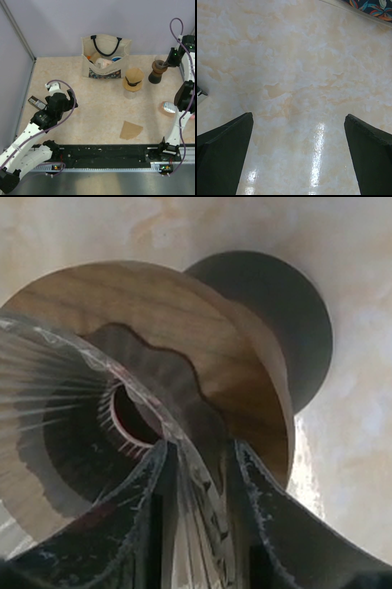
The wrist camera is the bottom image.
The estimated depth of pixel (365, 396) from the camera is 28.0cm.
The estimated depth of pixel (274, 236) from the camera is 27.0cm.
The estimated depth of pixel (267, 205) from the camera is 26.7cm.
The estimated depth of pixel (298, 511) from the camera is 9.5cm.
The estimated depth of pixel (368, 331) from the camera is 27.0cm.
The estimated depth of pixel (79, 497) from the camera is 18.9cm.
